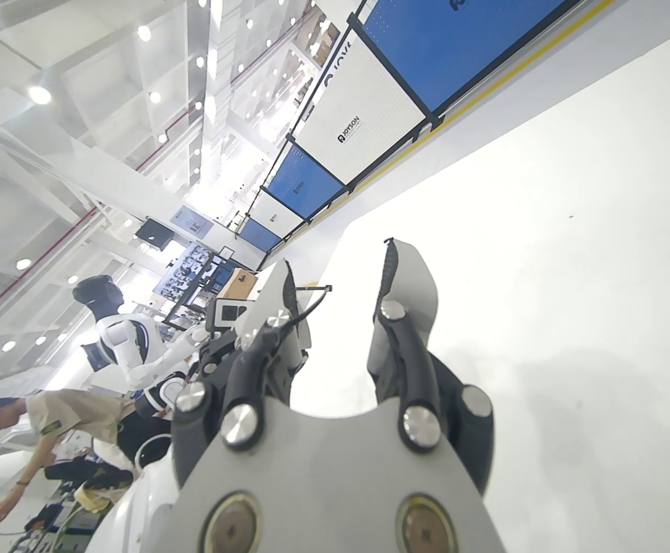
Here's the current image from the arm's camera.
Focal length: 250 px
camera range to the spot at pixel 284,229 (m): 4.61
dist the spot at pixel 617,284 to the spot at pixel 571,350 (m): 0.06
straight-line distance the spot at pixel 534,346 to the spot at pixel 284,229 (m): 4.63
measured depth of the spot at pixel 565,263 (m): 0.23
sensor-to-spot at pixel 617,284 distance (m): 0.19
